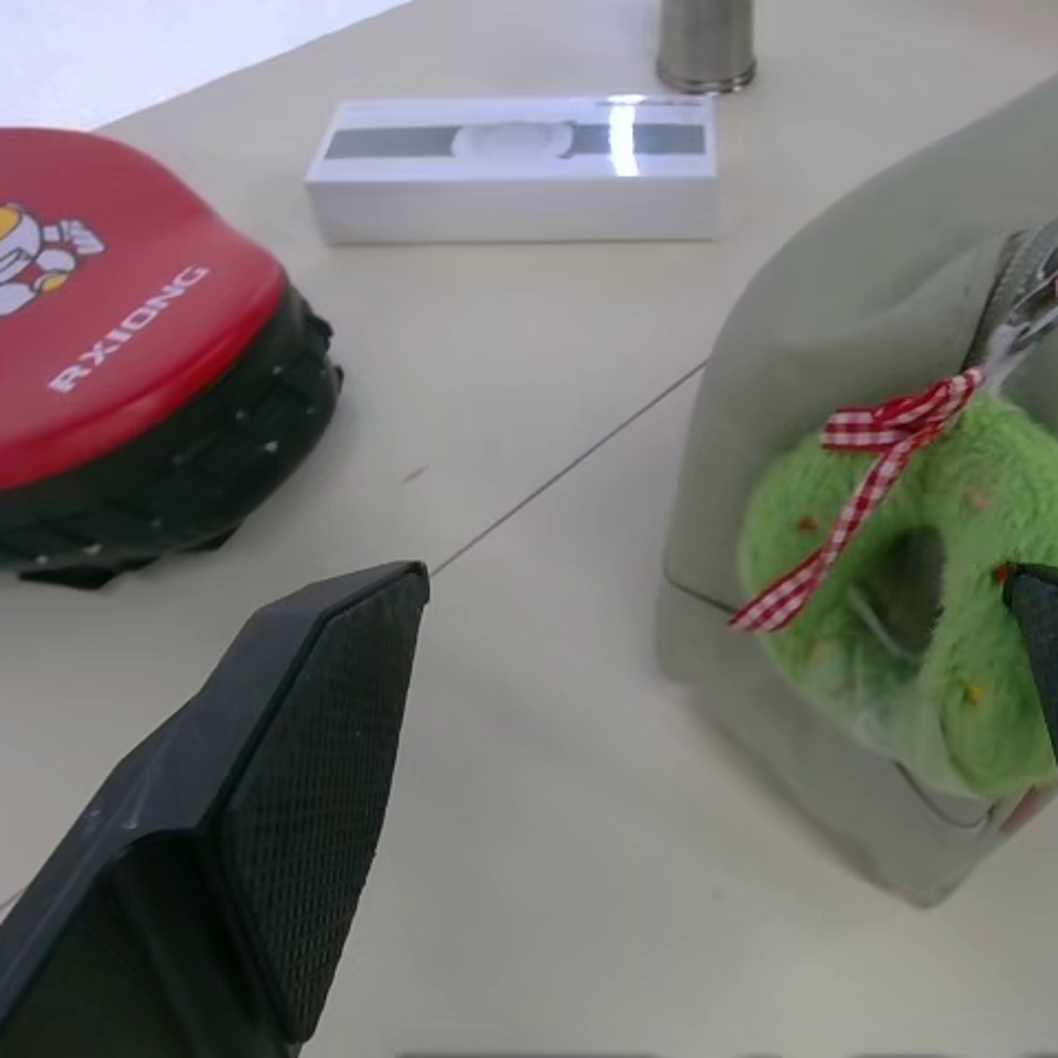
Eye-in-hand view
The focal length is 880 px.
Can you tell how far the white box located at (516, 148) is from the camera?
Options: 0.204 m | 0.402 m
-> 0.402 m
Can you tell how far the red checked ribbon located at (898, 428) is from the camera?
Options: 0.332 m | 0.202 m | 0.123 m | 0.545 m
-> 0.123 m
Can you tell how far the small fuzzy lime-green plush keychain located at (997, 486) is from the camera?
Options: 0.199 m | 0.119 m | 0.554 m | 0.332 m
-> 0.119 m
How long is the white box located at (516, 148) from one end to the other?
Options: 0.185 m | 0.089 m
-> 0.185 m
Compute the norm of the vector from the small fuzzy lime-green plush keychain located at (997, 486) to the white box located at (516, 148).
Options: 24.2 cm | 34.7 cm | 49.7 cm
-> 34.7 cm
